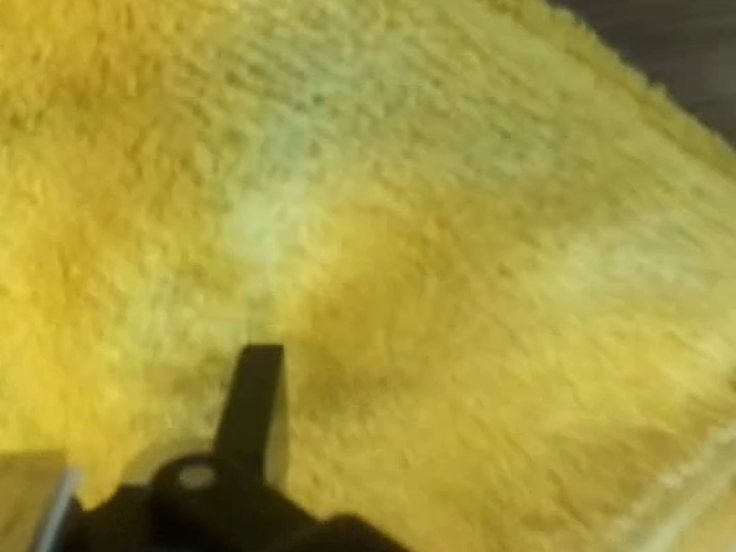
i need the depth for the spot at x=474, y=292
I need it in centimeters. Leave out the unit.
16.0

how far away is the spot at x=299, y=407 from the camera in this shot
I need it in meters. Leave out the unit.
0.168

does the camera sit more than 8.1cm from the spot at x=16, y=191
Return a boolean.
True

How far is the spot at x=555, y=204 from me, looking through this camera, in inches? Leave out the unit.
6.1

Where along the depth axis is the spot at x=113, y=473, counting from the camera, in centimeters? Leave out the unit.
17.0

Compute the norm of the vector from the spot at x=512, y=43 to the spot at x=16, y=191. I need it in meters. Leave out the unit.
0.084

